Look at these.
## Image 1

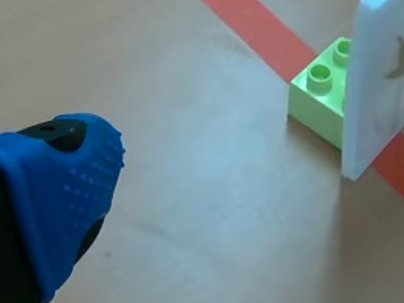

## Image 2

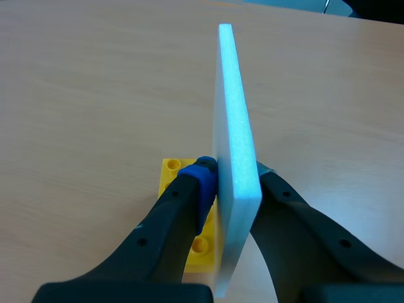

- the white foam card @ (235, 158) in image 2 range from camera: 67 millimetres
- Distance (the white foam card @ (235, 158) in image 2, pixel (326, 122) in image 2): 211 millimetres
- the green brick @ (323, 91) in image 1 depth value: 212 millimetres
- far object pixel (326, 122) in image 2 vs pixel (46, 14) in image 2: Pixel (46, 14) in image 2
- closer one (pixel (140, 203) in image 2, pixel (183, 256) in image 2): Pixel (183, 256) in image 2
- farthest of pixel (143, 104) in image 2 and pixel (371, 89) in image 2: Pixel (371, 89) in image 2
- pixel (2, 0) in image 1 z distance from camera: 265 millimetres
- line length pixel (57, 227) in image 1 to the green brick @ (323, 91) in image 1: 133 millimetres
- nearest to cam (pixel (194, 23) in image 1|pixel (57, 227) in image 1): Pixel (57, 227) in image 1
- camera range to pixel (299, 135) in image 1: 226 millimetres
